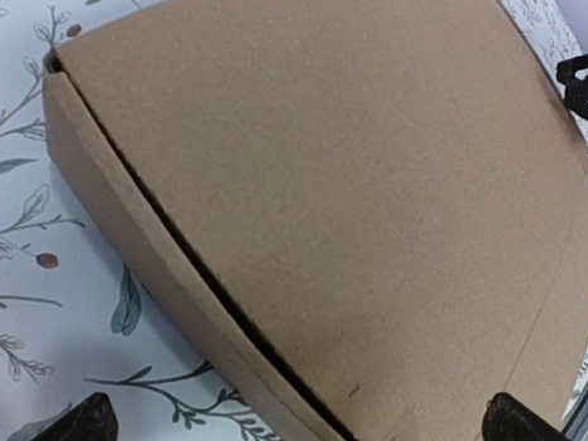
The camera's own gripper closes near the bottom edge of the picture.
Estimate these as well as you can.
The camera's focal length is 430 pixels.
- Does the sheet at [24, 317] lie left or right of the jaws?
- left
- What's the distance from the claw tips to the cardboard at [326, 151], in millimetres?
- 78 millimetres
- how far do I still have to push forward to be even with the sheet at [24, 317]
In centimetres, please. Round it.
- 3 centimetres
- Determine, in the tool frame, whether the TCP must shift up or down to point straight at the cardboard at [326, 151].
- up
